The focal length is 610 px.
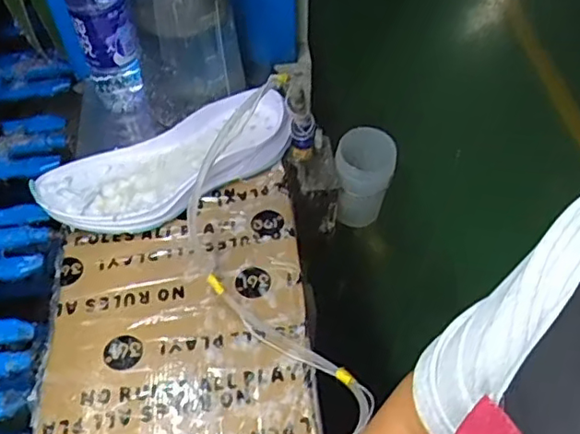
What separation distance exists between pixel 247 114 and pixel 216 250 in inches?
5.93

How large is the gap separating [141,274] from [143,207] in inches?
2.62

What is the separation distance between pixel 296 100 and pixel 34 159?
0.336 m

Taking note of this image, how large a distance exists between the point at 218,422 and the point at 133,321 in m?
0.127

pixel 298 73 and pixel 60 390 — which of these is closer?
pixel 60 390

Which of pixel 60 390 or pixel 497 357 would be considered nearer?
pixel 497 357

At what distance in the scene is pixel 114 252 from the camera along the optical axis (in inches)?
23.86

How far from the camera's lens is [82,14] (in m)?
0.639

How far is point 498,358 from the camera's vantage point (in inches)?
12.19

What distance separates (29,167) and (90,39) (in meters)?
0.179

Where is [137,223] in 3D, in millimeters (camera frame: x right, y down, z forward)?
(-149, 6, 598)

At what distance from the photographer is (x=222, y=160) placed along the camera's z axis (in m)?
0.636

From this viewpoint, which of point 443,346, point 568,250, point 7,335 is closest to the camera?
point 568,250

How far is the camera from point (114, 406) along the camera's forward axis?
0.513 meters

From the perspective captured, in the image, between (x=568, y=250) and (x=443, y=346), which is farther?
(x=443, y=346)

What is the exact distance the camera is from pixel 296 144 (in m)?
0.680

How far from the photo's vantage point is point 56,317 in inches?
22.03

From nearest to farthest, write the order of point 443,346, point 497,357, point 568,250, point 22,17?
point 568,250, point 497,357, point 443,346, point 22,17

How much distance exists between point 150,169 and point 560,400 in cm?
49.2

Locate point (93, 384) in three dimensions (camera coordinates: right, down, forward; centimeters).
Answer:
(-16.9, 14.4, 52.5)

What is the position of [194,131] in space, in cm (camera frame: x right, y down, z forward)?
(-10.5, -9.4, 66.7)

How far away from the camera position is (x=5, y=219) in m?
0.688

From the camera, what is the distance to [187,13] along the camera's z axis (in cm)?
60.8
